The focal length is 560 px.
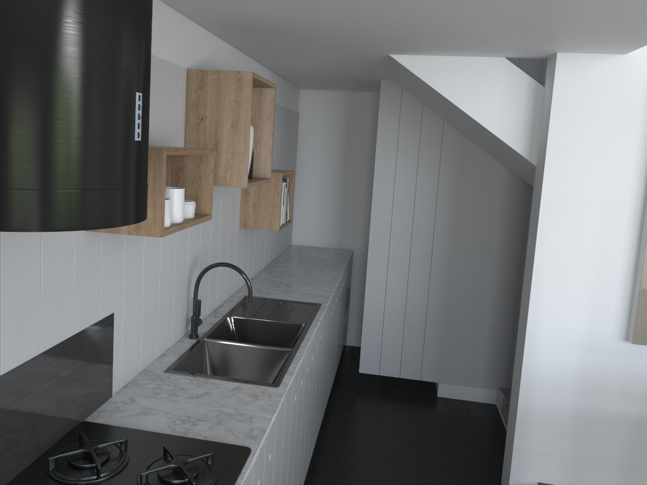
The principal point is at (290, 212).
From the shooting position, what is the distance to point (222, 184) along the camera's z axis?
7.79 feet

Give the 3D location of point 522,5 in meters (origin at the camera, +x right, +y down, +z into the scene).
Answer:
(0.77, -0.69, 1.86)

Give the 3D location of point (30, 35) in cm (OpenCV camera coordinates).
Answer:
(-42, -28, 89)

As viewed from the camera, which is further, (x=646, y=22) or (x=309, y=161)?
(x=309, y=161)

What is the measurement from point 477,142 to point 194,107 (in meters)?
2.14

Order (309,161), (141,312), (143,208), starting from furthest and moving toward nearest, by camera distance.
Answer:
(309,161)
(141,312)
(143,208)

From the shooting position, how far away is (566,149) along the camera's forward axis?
2.68m

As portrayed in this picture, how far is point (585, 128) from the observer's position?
265cm

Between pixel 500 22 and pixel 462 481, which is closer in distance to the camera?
pixel 500 22

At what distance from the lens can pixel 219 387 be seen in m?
2.05

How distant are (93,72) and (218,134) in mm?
1406

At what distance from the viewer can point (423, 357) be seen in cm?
413

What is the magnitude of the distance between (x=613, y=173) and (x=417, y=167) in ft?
4.89

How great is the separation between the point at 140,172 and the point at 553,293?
2.36 meters

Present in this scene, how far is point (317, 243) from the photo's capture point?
16.7 ft

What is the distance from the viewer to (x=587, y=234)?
270cm

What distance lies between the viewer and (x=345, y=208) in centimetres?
500

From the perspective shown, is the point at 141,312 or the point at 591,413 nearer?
the point at 141,312

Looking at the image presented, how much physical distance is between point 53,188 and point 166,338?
155cm

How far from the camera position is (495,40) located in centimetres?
244

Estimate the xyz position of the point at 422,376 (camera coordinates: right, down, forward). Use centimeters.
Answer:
(98, 122, 415)

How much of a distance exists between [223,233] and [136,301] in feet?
3.38

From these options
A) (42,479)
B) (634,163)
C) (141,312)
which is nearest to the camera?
(42,479)
